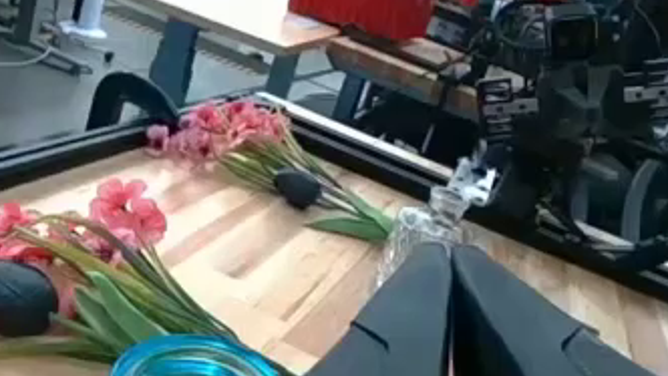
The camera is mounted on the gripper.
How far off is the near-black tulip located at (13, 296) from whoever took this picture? 35.9 cm
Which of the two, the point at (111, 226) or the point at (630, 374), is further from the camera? The point at (111, 226)
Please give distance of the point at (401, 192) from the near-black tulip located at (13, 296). 49.9 cm
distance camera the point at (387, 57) 188.8 cm
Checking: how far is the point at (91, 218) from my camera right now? 42.3 cm
